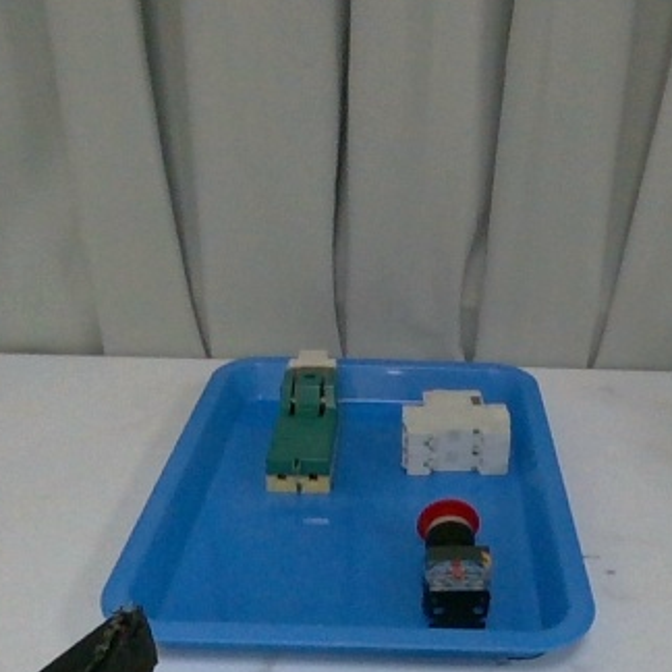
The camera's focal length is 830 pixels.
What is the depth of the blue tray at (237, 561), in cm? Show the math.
Real size ≈ 26.2 cm
Edge pixels: (149, 499), (572, 513)
Size in pixels = √((572 - 149)² + (513 - 499)²) = 423 px
Depth = focal length × real size / size in pixels = 830 × 26.2 / 423 = 51.4 cm
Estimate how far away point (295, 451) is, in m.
0.568
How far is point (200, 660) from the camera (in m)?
0.452
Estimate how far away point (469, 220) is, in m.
0.660
